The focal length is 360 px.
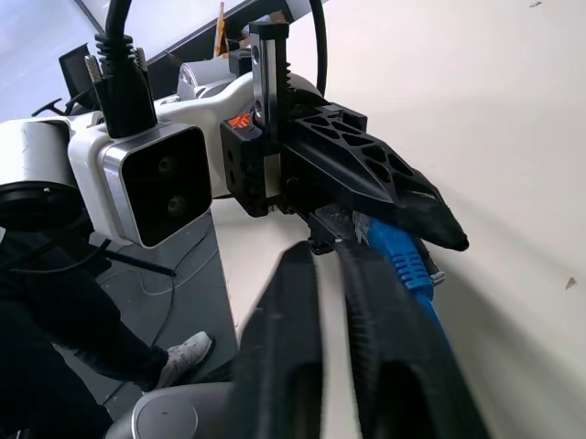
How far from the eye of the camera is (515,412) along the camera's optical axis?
14.3cm

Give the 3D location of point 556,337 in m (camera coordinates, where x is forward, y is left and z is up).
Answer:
(0.153, -0.115, -0.051)

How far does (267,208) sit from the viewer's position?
15.6 cm

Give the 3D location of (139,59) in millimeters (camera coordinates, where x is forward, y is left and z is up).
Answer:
(130, 54, 59)

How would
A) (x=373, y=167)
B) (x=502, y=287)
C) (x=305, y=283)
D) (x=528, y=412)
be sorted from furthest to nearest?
1. (x=502, y=287)
2. (x=528, y=412)
3. (x=373, y=167)
4. (x=305, y=283)

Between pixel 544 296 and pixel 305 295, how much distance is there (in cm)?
15.0

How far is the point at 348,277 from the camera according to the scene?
0.076 metres

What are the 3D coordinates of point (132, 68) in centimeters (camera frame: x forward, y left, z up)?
(12.8, 5.6, 5.5)

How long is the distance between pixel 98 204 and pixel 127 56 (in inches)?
2.19

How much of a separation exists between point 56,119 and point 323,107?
174mm

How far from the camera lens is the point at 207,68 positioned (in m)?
0.193

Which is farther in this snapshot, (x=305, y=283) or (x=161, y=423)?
(x=161, y=423)

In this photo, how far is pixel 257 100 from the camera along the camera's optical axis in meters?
0.136

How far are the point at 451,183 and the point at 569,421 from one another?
0.457 ft

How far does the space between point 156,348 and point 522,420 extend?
980mm

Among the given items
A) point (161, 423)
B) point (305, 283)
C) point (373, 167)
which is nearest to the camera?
point (305, 283)

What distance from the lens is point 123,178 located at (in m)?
0.124

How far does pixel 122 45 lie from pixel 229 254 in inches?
7.06

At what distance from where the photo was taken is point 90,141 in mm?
129

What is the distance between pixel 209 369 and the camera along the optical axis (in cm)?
99.0

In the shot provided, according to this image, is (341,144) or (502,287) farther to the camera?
(502,287)

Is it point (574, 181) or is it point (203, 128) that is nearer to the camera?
point (203, 128)

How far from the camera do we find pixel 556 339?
15.3 cm
